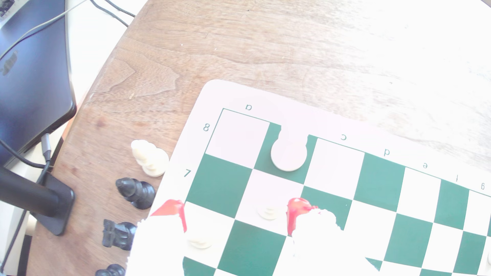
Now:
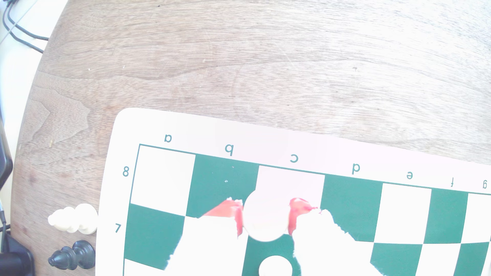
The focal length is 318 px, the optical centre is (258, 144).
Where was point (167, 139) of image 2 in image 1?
[248, 108]
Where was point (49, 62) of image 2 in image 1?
[138, 31]
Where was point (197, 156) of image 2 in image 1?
[271, 124]
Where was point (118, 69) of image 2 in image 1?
[209, 49]
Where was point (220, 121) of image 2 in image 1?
[292, 102]
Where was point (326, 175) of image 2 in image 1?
[365, 153]
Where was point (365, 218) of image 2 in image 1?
[391, 191]
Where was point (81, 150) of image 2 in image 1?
[164, 105]
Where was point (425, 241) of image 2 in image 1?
[435, 221]
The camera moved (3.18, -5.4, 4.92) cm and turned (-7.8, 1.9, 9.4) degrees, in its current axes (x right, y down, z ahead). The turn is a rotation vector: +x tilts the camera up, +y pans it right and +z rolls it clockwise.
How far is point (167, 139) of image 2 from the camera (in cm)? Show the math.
In image 1: (248, 108)
Lens distortion: small
With the camera's turn undone = (248, 108) rotated by (7.8, -1.9, -9.4) degrees = (228, 66)
Parallax in y = 66 - 139 = -73 px
Pixels from centre = 66 - 144 = -78 px
Depth = (focal length · move down - pixels from centre · move ahead) / parallax = (318 · (-5.4) - (-78) · 4.92) / (-73) = (-1717.2 - (-383.76)) / (-73) = -1333.44 / (-73) = 18.3 cm
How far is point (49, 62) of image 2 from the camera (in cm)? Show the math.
In image 1: (138, 31)
Lens distortion: too large to triangulate
Depth by eye ≈ 20.0 cm
